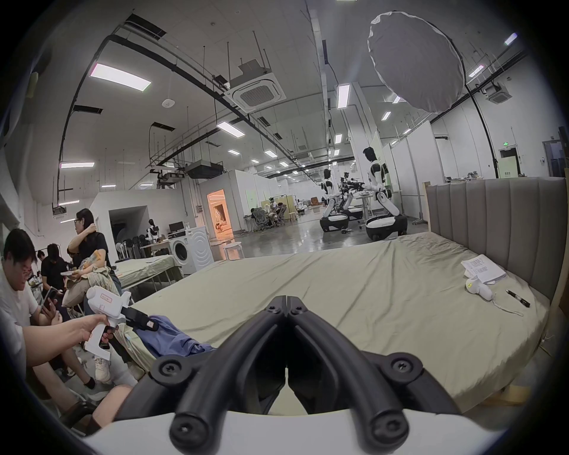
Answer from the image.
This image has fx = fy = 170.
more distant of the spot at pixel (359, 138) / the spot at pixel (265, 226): the spot at pixel (265, 226)
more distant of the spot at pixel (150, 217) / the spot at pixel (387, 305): the spot at pixel (150, 217)
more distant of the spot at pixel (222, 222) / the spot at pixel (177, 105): the spot at pixel (222, 222)
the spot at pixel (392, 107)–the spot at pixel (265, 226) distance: 900 centimeters
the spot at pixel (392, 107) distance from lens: 593 centimeters
